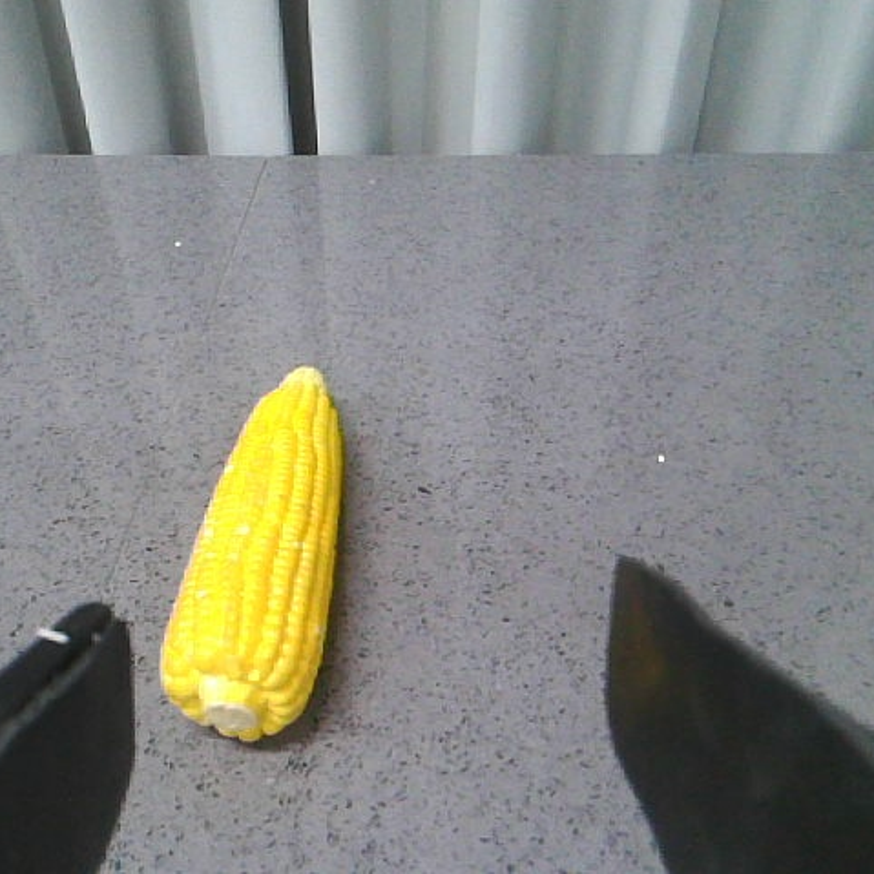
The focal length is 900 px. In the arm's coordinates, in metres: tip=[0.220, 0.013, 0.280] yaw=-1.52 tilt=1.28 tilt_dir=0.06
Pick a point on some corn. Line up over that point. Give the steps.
Corn: pixel (247, 626)
Spot straight below the gripper: below the image
Error right in the image ~ -0.047 m
Error up in the image ~ 0.107 m
Image right, in the arm's axes = (cos(yaw), sin(yaw)) = (cos(-1.52), sin(-1.52)) = (0.051, -0.999)
Image up, in the arm's axes = (-sin(yaw), cos(yaw)) = (0.999, 0.051)
Move = error right * image right + error up * image up = -0.047 * (0.051, -0.999) + 0.107 * (0.999, 0.051) = (0.104, 0.052) m
New position = tip + move = (0.220, 0.013) + (0.104, 0.052) = (0.324, 0.065) m
Length of the move = sqrt(0.104**2 + 0.052**2) = 0.116 m
Already lined up (within 0.02 m)? 0.116 >= 0.02, so no
